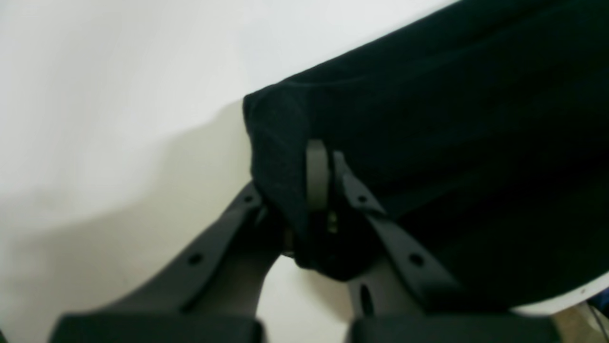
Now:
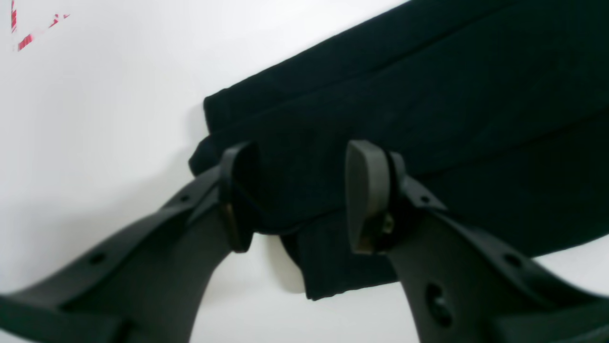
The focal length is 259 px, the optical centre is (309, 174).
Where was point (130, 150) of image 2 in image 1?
[99, 65]
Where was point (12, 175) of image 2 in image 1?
out of view
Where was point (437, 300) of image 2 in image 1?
on the gripper
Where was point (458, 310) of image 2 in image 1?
on the gripper
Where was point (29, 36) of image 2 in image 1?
out of view
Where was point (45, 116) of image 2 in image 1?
out of view
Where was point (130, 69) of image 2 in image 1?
out of view
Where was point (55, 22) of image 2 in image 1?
out of view
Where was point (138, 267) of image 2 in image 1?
on the gripper
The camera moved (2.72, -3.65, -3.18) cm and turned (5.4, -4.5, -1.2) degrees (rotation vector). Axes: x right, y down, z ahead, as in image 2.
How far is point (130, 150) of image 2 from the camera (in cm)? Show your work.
Match in image 1: (99, 65)
Lens distortion: small
Corrected for the turn = (99, 65) rotated by (-5.4, 4.5, 1.2) degrees = (139, 94)
Shift in y = 94 - 150 = -56 px
Pixels from centre = 94 - 174 = -80 px
Depth = (focal length × move down - pixels from centre × move ahead) / shift = (259 × (-3.65) - (-80) × (-3.18)) / (-56) = (-945.35 - 254.4) / (-56) = -1199.75 / (-56) = 21.4 cm
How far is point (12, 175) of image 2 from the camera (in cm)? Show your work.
Match in image 1: out of view, so can't triangulate
Depth ≈ 24.3 cm
